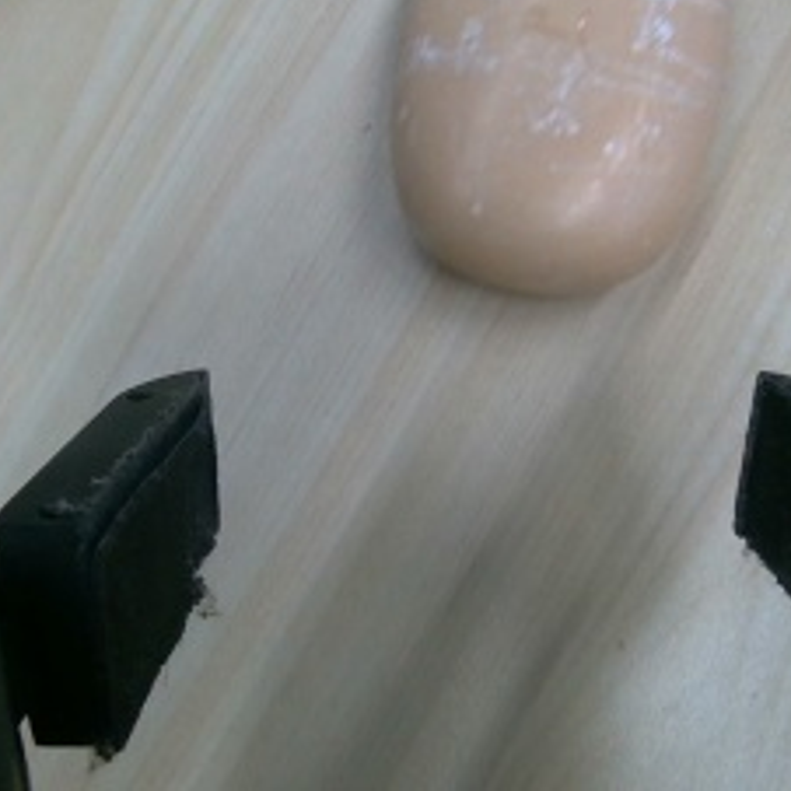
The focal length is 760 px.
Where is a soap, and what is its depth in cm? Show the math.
Pixel: (565, 110)
Endpoints: (393, 124), (715, 124)
Span in pixels = 715 - 393 = 322 px
Real span: about 5.5 cm
Distance = focal length * real span / span in pixels = 760 * 5.5 / 322 = 13.0 cm
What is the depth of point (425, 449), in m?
0.14
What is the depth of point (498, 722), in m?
0.14
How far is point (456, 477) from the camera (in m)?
0.14
